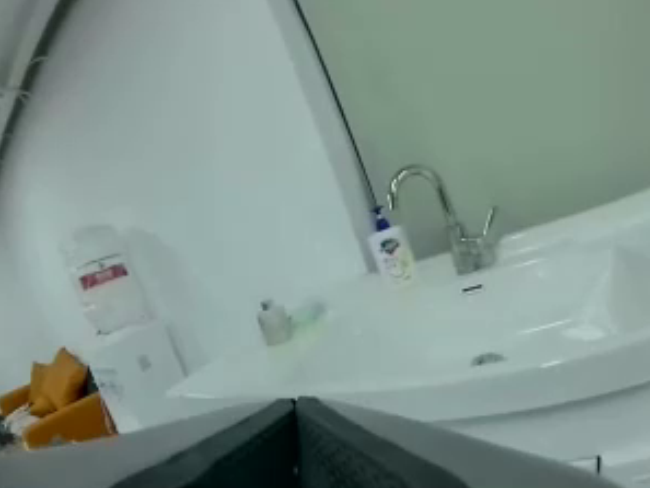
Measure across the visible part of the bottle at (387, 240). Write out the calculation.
True size: about 18.9 cm
Edge pixels: (376, 206), (401, 283)
Apparent size = sqrt((401 - 376)^2 + (283 - 206)^2) = 81 px
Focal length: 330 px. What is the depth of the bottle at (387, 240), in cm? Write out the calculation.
Distance = focal length * true size / apparent size = 330 * 18.9 / 81 = 77.0 cm
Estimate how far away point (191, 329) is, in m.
1.341
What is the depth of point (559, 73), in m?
0.659
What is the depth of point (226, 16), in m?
0.967
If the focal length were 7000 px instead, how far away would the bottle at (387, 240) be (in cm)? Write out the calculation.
Distance = focal length * true size / apparent size = 7000 * 18.9 / 81 = 1633.3 cm
